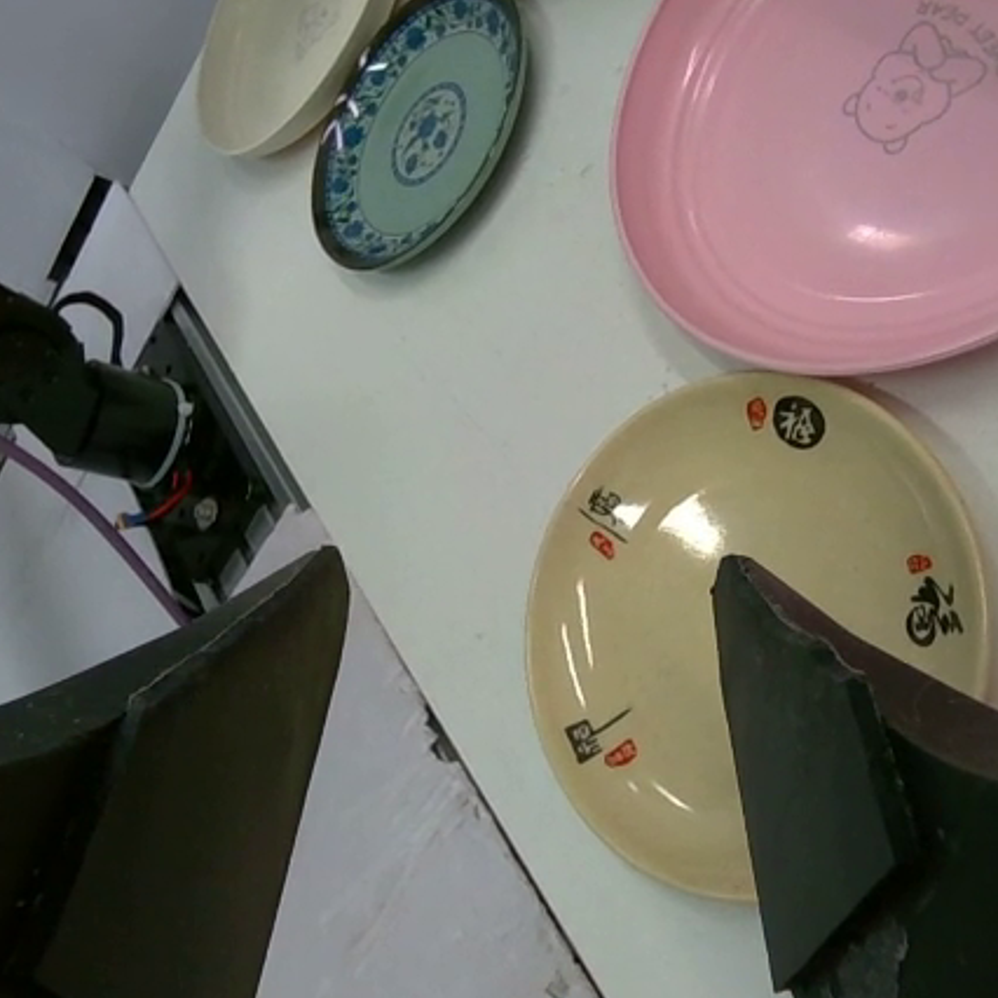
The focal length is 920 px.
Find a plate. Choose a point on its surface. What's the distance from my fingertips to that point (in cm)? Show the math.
Where the fingertips would meet: pixel (528, 573), depth ≈ 14.9 cm
Plate: pixel (783, 469), depth ≈ 27.9 cm
Ahead = object depth - fingertip depth = 27.9 - 14.9 = 13.0 cm
Right of the fingertips ≈ 7.2 cm
Down from the fingertips ≈ -1.7 cm
Total distance = sqrt(ahead^2 + right^2 + down^2) = sqrt(13.0^2 + 7.2^2 + (-1.7)^2) = 15.0 cm
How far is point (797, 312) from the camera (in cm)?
29.2
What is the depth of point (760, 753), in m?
0.118
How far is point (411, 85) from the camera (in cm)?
46.9
